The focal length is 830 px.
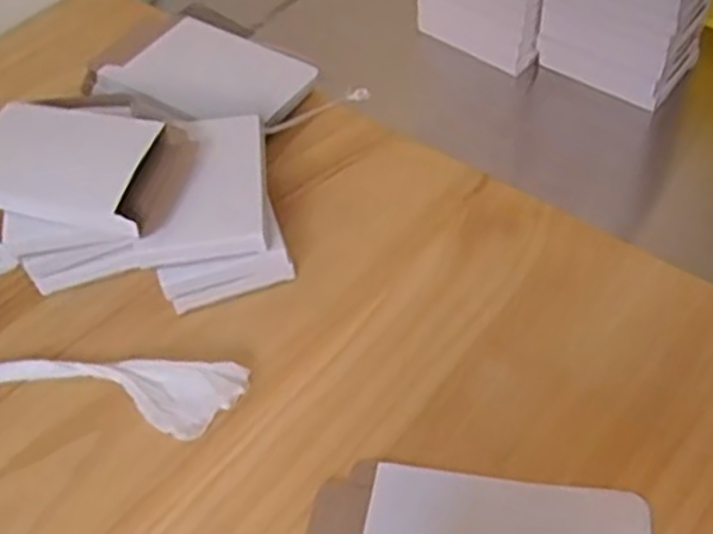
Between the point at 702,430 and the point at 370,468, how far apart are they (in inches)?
8.06

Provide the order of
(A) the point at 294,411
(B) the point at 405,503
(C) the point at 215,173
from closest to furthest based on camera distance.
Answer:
(B) the point at 405,503 → (A) the point at 294,411 → (C) the point at 215,173

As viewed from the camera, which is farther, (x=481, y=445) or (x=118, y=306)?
(x=118, y=306)

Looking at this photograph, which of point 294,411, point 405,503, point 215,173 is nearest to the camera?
point 405,503

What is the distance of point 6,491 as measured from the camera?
51.9cm

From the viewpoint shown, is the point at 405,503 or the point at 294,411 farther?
the point at 294,411

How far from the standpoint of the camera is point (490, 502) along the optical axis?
1.560 feet

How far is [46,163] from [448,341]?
0.30 m

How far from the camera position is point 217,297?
59.8 cm

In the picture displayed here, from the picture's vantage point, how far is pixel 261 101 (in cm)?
72.1

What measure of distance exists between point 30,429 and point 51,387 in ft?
0.10

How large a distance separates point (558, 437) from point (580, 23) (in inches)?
15.99

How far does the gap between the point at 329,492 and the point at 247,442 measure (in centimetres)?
6.4

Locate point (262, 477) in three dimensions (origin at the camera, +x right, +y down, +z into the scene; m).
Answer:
(-0.055, 0.125, 0.501)

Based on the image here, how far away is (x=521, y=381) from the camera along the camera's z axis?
0.54 m

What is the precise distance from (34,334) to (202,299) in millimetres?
118

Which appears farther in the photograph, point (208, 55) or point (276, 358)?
point (208, 55)

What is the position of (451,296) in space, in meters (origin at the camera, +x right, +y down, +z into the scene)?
(0.068, 0.021, 0.585)

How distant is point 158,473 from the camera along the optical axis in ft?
1.68

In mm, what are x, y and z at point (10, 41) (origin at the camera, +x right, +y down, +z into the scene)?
(-329, -215, 825)

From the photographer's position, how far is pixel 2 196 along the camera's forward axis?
1.889 ft

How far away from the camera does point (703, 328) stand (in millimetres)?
548

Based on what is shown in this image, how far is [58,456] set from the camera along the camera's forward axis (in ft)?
1.74
